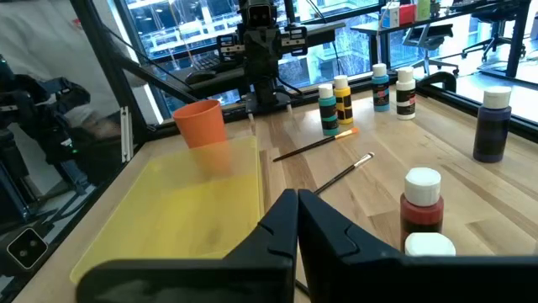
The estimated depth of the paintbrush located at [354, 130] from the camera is 21.7 inches.
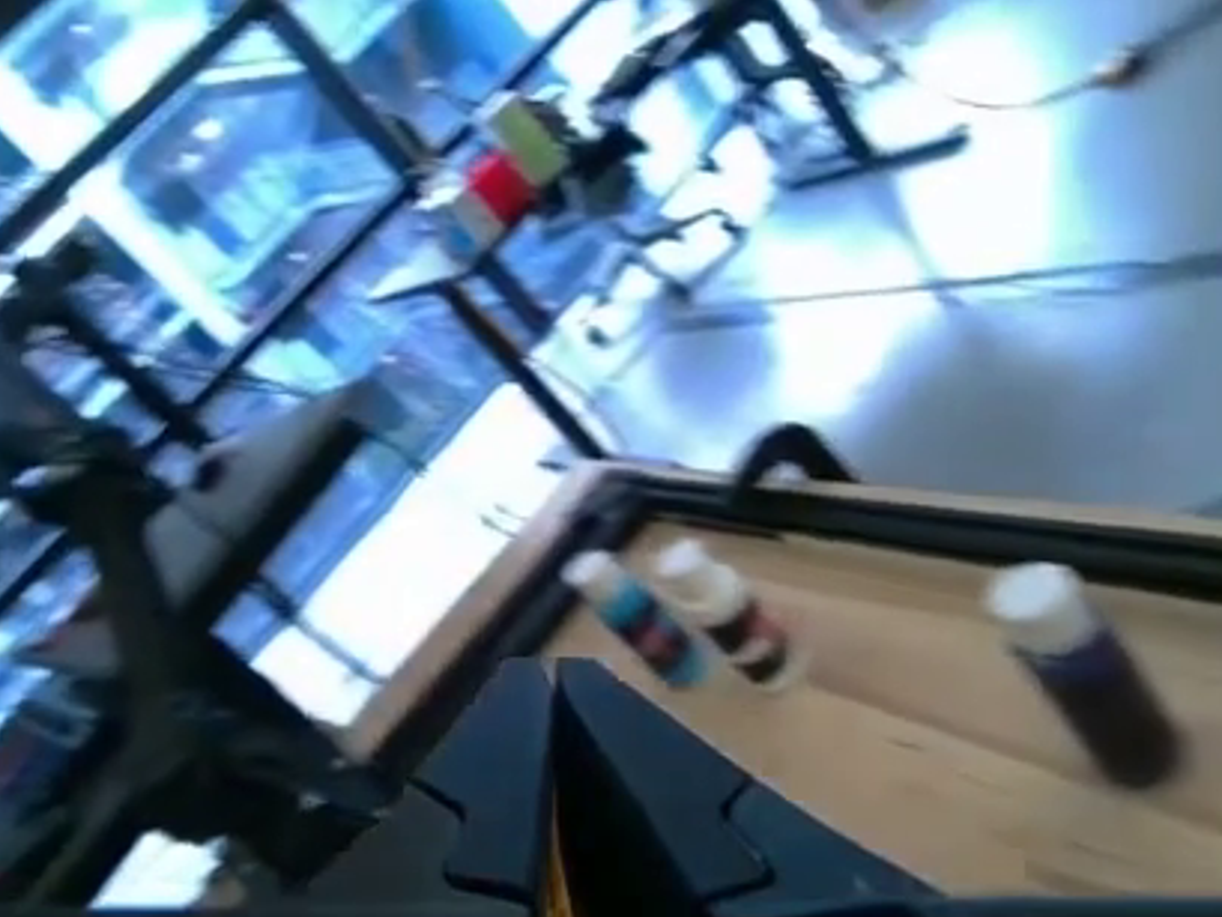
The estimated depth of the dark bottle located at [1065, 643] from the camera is 13.1 inches.
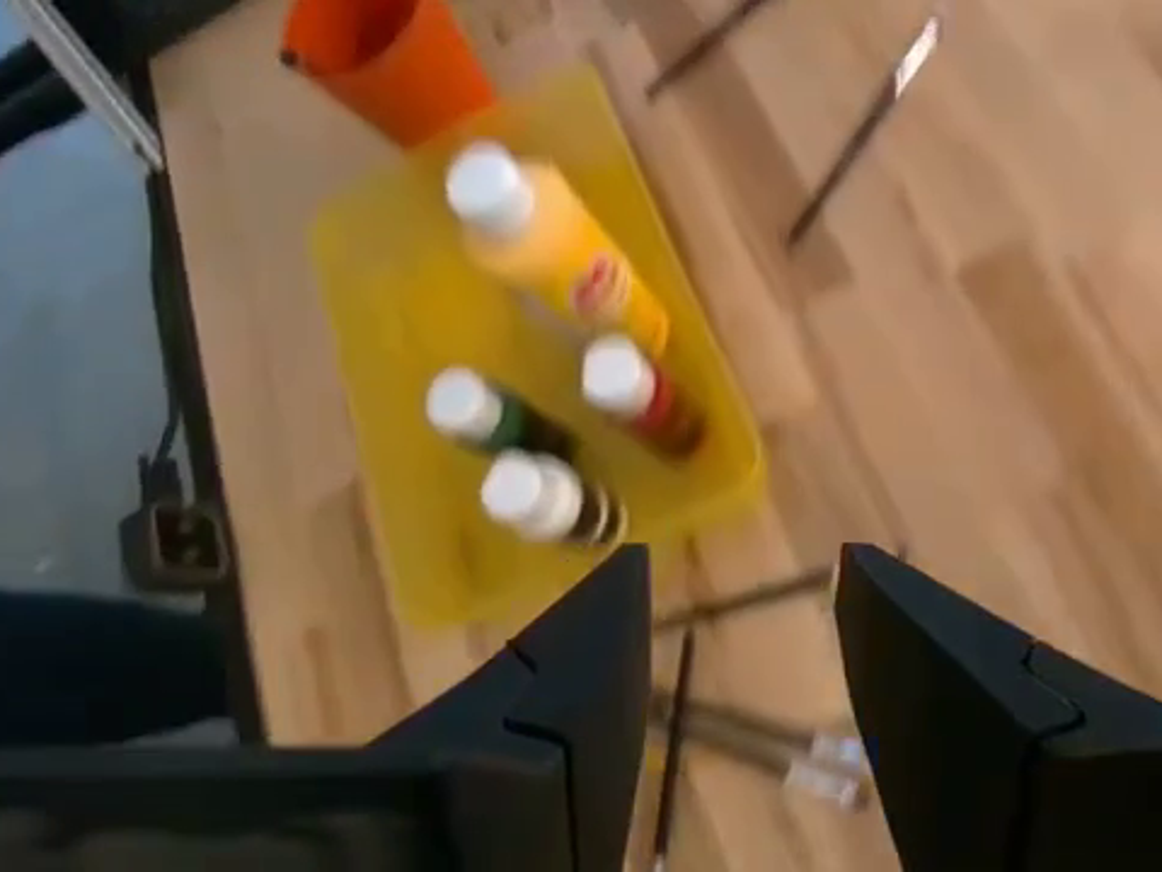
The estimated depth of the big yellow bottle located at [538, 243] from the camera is 12.0 inches.
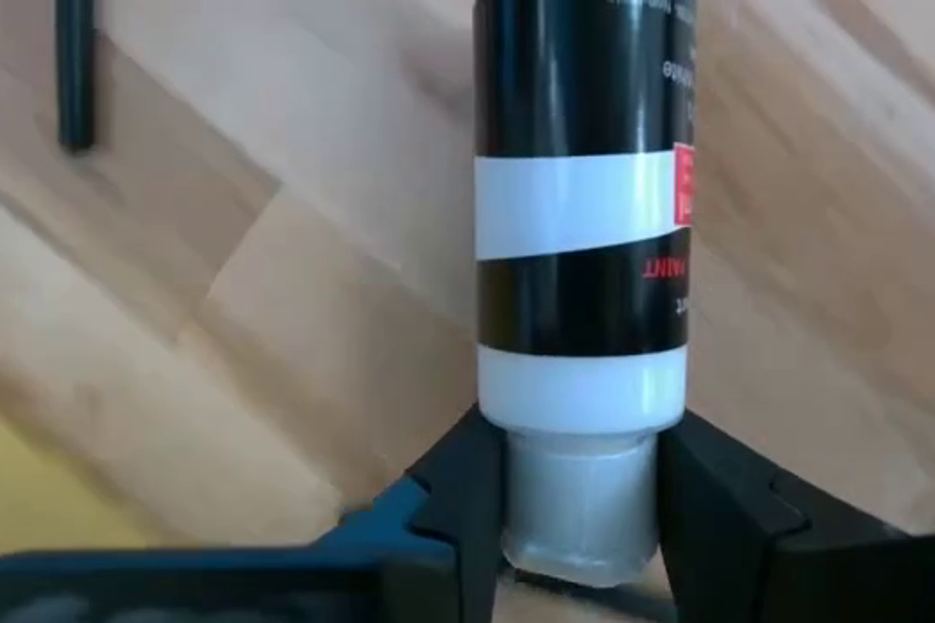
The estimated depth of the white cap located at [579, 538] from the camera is 3.4 inches.
